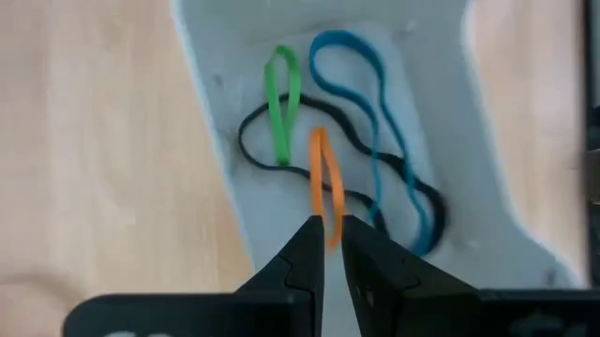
depth check: point x=125, y=165 beyond point x=271, y=283? yes
Is point x=554, y=122 or point x=175, y=168 the nearer one? Tell me briefly. Point x=554, y=122 and point x=175, y=168 differ in depth, and the closer of them is point x=175, y=168.
Which is further into the scene, point x=141, y=278 or point x=534, y=45? Tell me briefly. Given point x=141, y=278 and point x=534, y=45, the farther one from the lens is point x=534, y=45.
